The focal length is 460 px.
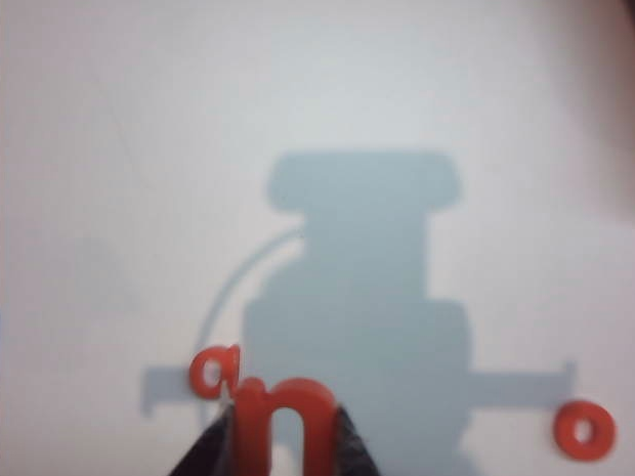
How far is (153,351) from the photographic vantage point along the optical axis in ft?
0.70

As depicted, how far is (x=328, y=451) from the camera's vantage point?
0.10 metres

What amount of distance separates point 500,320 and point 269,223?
11.1 centimetres

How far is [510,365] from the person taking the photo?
0.20m

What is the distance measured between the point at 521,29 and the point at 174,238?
0.18 metres

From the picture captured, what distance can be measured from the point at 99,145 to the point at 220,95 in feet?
0.20

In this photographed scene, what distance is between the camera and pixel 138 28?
0.22 meters

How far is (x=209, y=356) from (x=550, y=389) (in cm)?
14.9

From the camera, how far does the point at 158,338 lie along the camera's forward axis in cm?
21.3

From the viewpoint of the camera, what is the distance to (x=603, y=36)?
0.673ft

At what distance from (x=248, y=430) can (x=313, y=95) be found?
0.514ft

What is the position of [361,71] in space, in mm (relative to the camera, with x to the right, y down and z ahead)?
(20, -76, 212)

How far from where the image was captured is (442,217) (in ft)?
0.68

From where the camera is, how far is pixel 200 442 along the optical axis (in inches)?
3.32

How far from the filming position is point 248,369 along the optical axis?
0.21 metres

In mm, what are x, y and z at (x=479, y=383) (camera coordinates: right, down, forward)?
(71, 63, 202)

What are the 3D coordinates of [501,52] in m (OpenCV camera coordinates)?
(0.082, -0.083, 0.208)

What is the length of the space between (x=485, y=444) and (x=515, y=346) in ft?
0.14
